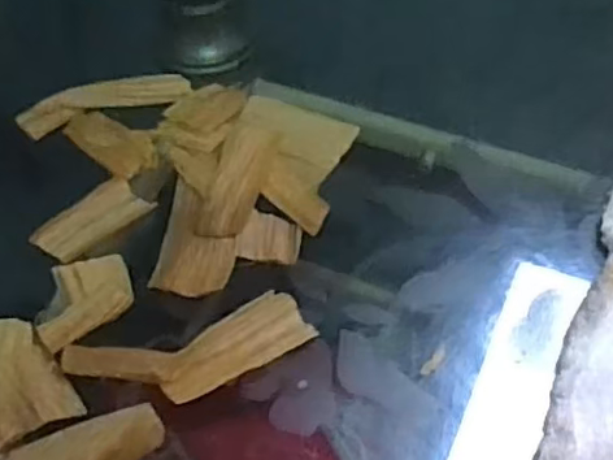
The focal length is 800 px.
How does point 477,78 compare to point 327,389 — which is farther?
point 477,78

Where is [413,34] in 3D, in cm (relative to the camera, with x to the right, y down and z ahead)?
(8.2, -15.1, 62.0)

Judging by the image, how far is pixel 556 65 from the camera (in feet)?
1.95

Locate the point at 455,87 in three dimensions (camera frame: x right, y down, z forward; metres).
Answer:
(0.118, -0.113, 0.638)

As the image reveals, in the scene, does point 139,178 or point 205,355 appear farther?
point 139,178

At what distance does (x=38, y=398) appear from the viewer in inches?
14.23

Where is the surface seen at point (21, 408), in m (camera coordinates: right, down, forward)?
(-0.128, 0.080, 0.358)

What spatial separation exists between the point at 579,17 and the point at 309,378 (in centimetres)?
34.2

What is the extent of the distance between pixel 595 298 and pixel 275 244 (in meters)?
0.16

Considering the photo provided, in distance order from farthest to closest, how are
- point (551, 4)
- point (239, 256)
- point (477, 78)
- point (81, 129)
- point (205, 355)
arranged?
1. point (477, 78)
2. point (551, 4)
3. point (81, 129)
4. point (239, 256)
5. point (205, 355)

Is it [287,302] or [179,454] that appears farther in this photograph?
[179,454]

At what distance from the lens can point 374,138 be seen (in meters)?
0.57

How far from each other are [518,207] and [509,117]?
0.764 feet

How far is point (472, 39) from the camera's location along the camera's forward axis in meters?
0.61

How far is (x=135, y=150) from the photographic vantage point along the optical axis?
0.45 meters

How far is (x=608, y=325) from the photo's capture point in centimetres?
37.4

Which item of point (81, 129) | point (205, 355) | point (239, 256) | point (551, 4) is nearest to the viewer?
point (205, 355)

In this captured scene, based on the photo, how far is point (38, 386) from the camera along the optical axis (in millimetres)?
364

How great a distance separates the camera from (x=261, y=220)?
0.41 metres

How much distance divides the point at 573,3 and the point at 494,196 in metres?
0.20

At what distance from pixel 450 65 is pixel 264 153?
0.25 meters

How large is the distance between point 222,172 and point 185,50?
18.2 centimetres

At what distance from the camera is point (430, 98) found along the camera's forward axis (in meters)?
0.65
